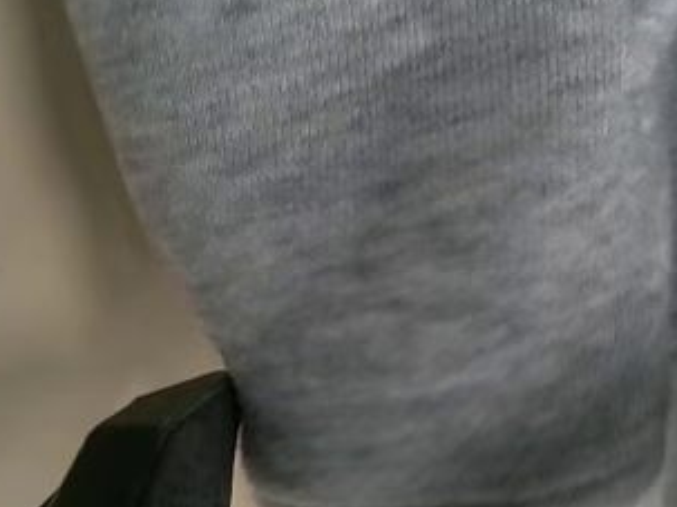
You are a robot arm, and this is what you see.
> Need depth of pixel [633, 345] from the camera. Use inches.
3.5 inches or so.
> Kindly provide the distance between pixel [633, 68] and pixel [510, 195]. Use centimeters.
Close to 1.8 centimeters.
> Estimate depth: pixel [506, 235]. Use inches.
I'd estimate 3.2 inches.
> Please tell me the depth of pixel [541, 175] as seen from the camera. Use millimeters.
I'd say 81 millimeters.
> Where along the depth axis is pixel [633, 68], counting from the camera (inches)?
About 3.3 inches from the camera.
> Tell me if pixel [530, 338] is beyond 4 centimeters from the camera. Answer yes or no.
yes
